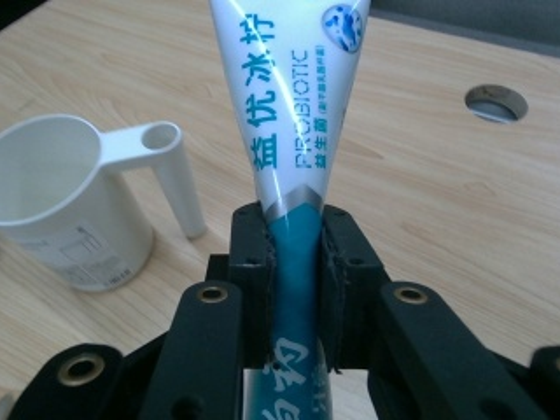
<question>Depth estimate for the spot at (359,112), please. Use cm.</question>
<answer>Approximately 33.9 centimeters</answer>
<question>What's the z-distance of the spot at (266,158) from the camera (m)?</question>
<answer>Approximately 0.090 meters</answer>
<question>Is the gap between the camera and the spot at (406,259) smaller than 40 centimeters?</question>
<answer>Yep</answer>
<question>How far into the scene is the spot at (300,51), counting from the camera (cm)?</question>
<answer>Approximately 8.6 centimeters</answer>
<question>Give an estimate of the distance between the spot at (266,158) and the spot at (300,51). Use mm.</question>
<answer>Approximately 25 millimeters</answer>
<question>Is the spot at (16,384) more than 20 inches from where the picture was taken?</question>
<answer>Nope</answer>
